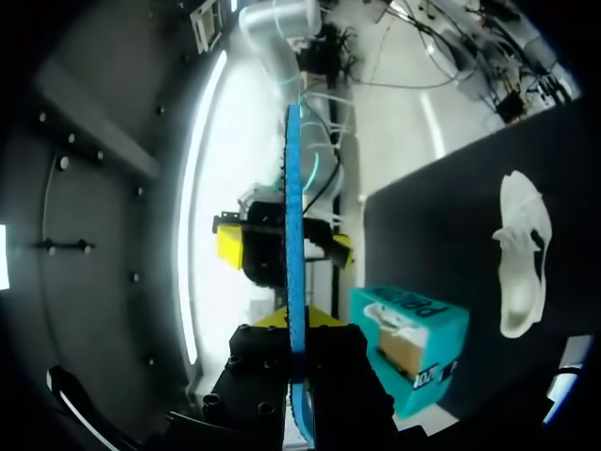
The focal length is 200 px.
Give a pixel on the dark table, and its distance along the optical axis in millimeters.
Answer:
[442,216], 445 millimeters

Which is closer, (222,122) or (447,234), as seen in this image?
(447,234)

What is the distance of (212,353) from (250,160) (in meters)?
3.447

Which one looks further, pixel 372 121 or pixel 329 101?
pixel 329 101

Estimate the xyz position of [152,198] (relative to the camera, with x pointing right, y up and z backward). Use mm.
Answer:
(-2318, 438, -2478)

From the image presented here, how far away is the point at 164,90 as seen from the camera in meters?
2.258

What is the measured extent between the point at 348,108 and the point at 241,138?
1.878 metres

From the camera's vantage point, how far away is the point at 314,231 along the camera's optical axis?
23.1 cm

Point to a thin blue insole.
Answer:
(293, 188)

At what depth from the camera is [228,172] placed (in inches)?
118.97

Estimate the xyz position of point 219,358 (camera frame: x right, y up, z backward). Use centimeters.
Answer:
(-146.8, -238.0, -279.6)

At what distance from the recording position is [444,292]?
40.8 cm

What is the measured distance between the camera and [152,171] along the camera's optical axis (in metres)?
2.227

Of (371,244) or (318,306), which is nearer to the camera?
(371,244)

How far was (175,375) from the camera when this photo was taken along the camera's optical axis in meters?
2.206

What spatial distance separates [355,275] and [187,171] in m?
2.863

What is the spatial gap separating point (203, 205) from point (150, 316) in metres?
2.070

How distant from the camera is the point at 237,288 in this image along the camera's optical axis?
292.1cm

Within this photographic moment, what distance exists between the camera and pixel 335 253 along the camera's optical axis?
0.590ft
